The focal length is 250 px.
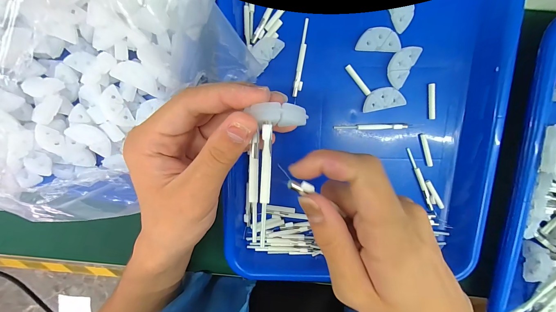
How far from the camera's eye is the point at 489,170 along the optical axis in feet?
0.734

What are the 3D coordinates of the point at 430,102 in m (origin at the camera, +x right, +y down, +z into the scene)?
(0.146, -0.052, 0.236)

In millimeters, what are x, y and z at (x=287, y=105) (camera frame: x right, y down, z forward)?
(5, -27, 132)

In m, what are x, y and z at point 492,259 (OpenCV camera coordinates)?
(0.224, 0.108, 0.258)

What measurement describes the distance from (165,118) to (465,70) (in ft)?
0.858

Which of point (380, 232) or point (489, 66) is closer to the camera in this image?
point (380, 232)

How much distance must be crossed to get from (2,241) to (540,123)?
0.767 meters

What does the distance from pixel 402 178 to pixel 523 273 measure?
152 mm

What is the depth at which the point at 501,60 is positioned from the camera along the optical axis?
0.679ft

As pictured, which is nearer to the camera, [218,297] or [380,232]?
[380,232]

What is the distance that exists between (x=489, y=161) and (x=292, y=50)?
0.206 metres

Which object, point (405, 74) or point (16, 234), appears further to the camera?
point (16, 234)

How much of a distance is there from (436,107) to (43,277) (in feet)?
4.859

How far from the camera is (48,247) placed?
516 millimetres

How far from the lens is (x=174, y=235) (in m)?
0.153

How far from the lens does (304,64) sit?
0.759 feet

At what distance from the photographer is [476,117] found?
0.227 meters

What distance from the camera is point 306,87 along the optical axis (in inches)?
9.25

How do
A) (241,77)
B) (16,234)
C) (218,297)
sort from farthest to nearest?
(16,234) → (218,297) → (241,77)

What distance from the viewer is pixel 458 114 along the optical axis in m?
0.239

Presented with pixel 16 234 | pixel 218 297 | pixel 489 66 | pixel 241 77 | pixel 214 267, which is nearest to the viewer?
pixel 241 77

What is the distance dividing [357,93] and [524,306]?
265 millimetres

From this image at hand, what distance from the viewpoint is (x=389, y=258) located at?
125 millimetres
